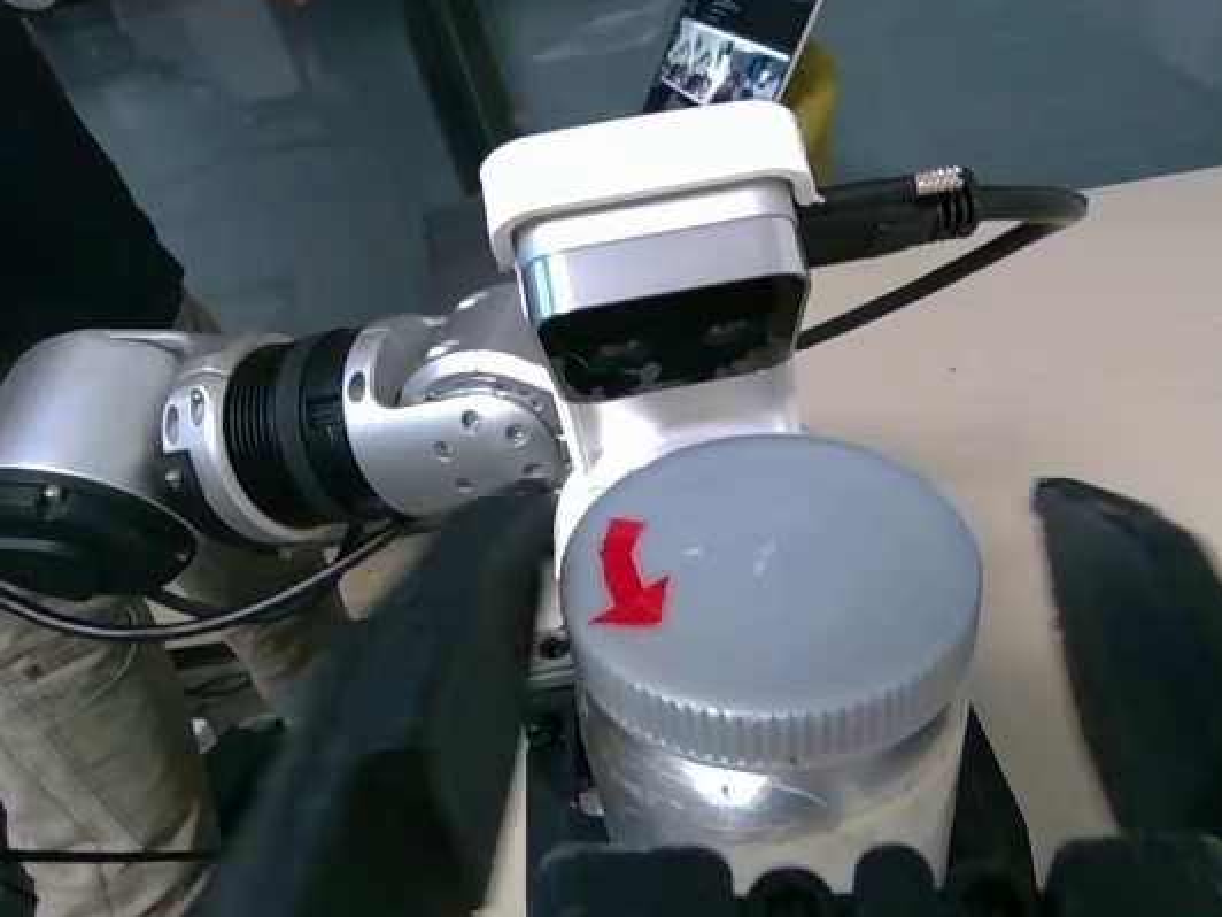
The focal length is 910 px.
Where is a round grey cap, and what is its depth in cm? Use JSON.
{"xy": [772, 591], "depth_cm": 11.3}
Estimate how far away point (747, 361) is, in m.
0.17
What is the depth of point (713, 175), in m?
0.15
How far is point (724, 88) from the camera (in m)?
0.79
